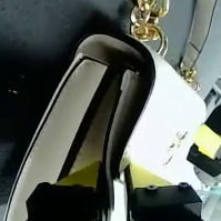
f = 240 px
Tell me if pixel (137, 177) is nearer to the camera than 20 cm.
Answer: Yes.
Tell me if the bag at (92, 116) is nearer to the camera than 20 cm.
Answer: Yes.
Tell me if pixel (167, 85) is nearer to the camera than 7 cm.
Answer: No.
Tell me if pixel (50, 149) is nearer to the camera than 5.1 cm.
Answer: No.
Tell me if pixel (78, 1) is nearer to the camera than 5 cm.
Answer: No.
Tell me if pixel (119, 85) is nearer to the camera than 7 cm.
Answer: No.
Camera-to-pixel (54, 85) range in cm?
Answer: Around 11.5 cm.
